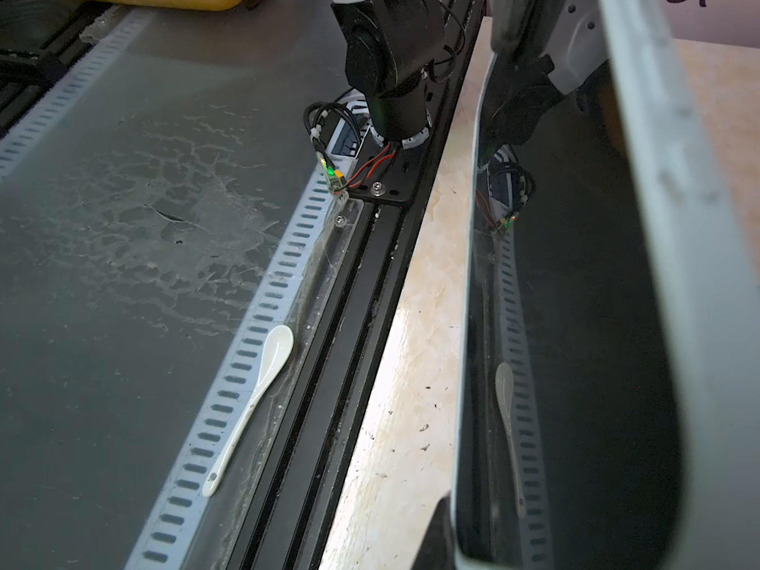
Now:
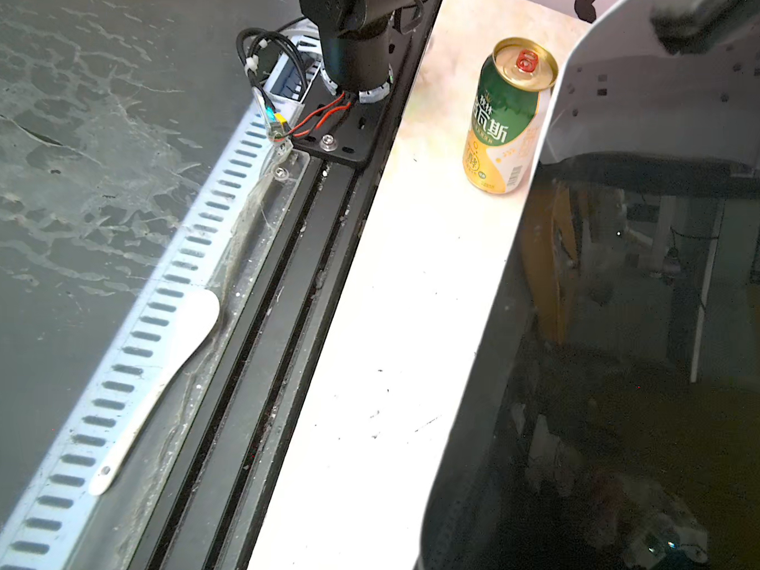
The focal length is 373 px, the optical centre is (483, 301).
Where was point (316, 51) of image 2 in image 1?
[366, 111]
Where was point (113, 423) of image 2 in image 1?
[218, 438]
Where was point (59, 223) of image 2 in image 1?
[181, 281]
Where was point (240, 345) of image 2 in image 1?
[311, 370]
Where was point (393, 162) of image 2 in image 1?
[435, 197]
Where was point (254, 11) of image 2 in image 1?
[317, 89]
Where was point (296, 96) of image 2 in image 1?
[353, 152]
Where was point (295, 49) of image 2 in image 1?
[350, 113]
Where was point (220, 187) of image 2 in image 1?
[294, 238]
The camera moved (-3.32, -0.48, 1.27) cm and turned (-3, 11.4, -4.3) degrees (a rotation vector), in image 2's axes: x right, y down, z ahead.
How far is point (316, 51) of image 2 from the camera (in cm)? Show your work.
Same point in image 1: (366, 111)
Lens distortion: small, but non-square pixels can throw off triangulation
Depth by eye ≈ 39.8 cm
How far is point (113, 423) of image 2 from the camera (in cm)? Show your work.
Same point in image 1: (218, 438)
Lens distortion: small, but non-square pixels can throw off triangulation
Depth by eye ≈ 24.0 cm
